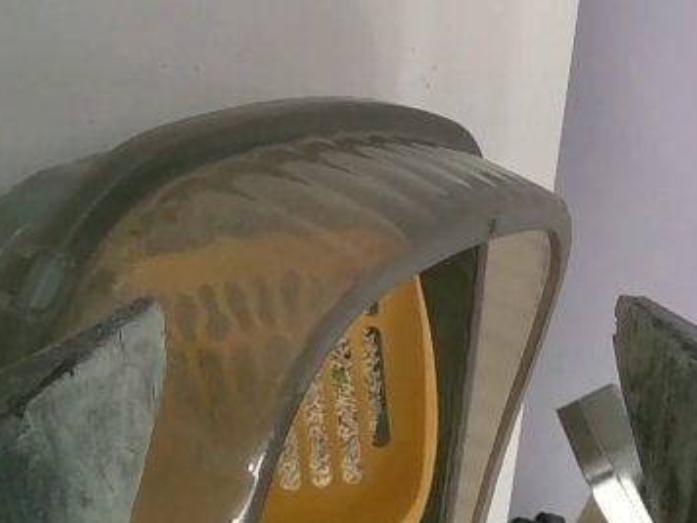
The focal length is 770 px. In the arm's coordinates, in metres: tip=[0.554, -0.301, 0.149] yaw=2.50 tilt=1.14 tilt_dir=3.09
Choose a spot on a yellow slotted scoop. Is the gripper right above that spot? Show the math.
Yellow slotted scoop: at (343, 522)
Where the gripper would land: (279, 288)
Gap right in the image ≈ 0.047 m
Gap up in the image ≈ -0.107 m
Image right, in the arm's axes = (cos(yaw), sin(yaw)) = (cos(2.50), sin(2.50)) = (-0.801, 0.598)
Image up, in the arm's axes = (-sin(yaw), cos(yaw)) = (-0.598, -0.801)
Move = gap right × image right + gap up × image up = 0.047 × (-0.801, 0.598) + (-0.107) × (-0.598, -0.801) = (0.026, 0.114) m
New position = tip + move = (0.554, -0.301) + (0.026, 0.114) = (0.580, -0.187) m
Distance to move = √(0.026² + 0.114²) = 0.117 m
Lined up (within 0.02 m)? 0.117 ≥ 0.02, so no
